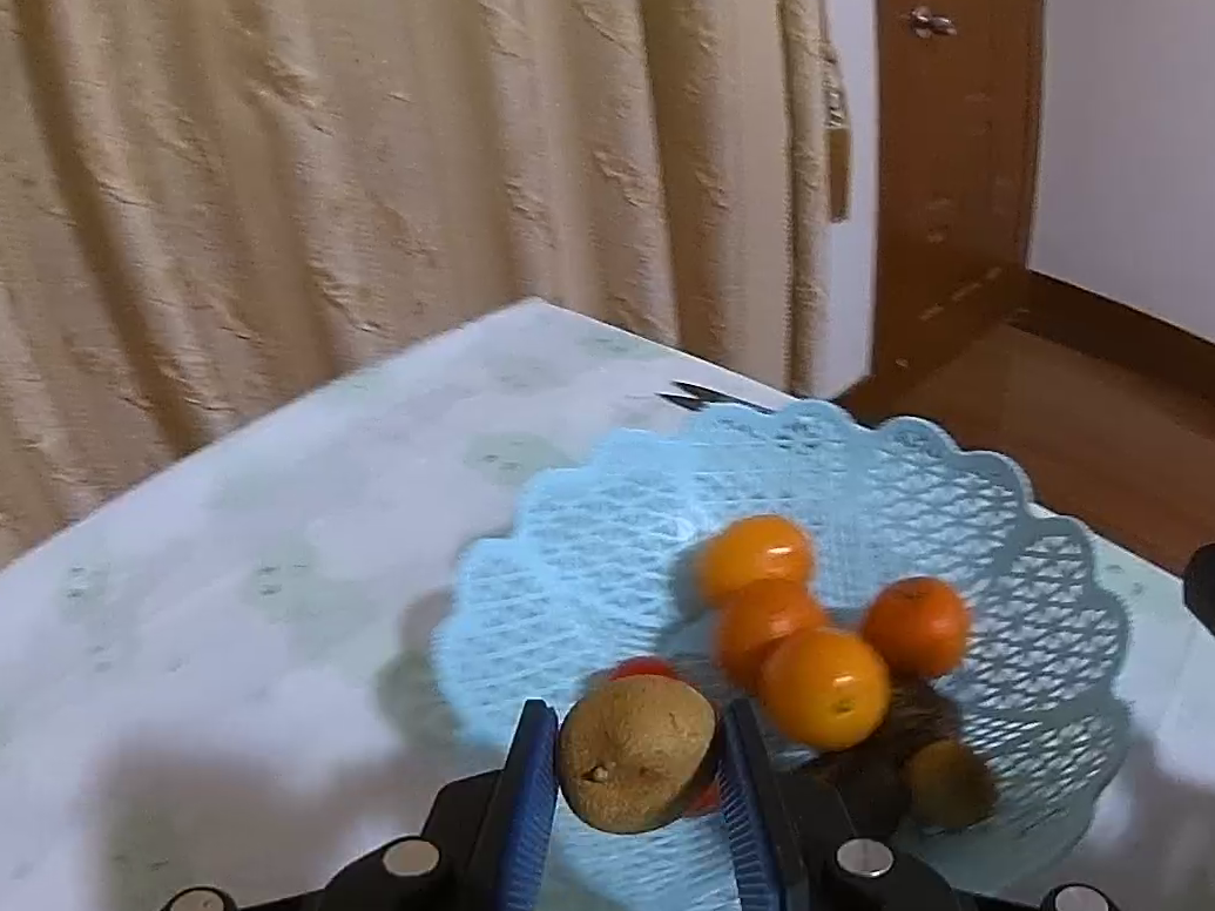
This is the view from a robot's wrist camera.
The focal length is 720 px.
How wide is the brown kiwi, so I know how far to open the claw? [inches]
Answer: 1 in.
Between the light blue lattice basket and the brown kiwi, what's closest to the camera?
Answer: The brown kiwi.
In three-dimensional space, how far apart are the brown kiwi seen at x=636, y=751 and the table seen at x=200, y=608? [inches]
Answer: 12 in.
